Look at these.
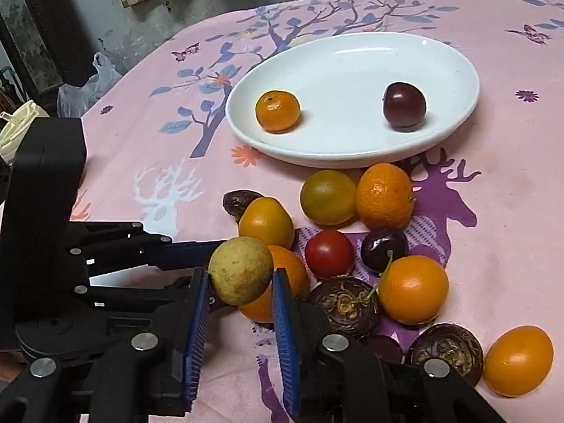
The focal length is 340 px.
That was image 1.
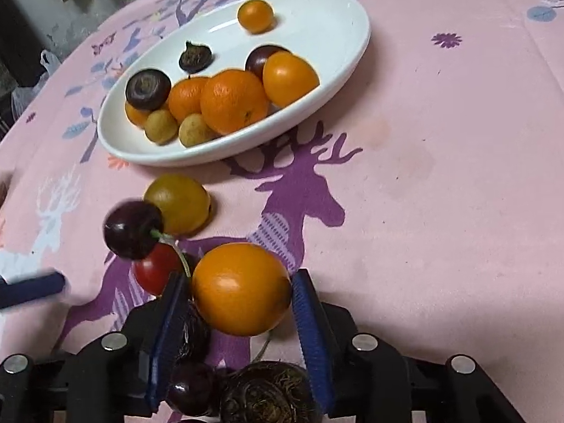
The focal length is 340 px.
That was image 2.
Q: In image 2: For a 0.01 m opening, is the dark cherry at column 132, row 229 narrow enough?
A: No
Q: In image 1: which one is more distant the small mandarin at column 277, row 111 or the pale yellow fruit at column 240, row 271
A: Looks like the small mandarin.
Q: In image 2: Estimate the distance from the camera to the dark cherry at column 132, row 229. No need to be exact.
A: Somewhere near 0.14 m.
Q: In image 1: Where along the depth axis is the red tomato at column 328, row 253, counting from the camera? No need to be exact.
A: The camera is 0.19 m from the red tomato at column 328, row 253.
